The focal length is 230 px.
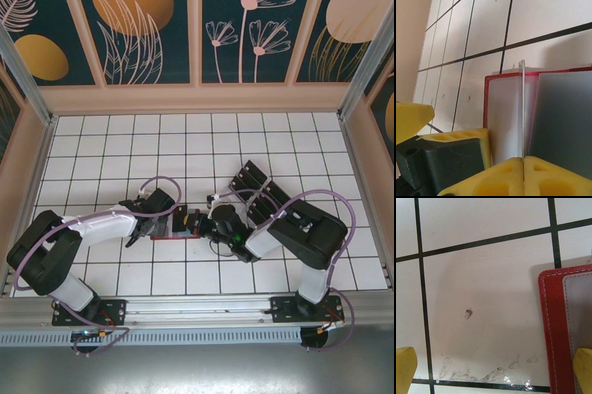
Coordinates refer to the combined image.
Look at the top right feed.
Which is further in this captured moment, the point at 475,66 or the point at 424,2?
the point at 424,2

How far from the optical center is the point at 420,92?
493 mm

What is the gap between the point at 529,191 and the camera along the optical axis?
2.55 inches

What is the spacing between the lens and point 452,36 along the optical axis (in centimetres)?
34.6

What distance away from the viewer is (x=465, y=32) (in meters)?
0.299

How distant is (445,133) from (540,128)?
68 millimetres

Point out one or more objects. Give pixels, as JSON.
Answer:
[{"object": "thin upright sheet", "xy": [521, 113]}]

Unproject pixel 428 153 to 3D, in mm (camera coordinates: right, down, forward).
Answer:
(-36, 31, 132)

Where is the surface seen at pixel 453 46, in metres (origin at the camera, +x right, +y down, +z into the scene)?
(-0.059, -0.077, 0.339)

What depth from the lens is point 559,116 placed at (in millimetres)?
116

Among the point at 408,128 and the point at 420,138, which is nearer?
the point at 420,138

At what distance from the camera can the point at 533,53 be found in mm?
161

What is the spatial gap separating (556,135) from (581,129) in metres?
0.016

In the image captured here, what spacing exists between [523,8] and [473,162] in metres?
0.126

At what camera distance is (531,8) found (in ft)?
0.562

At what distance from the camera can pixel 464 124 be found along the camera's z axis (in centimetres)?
25.4

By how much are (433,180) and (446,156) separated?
1.5 centimetres
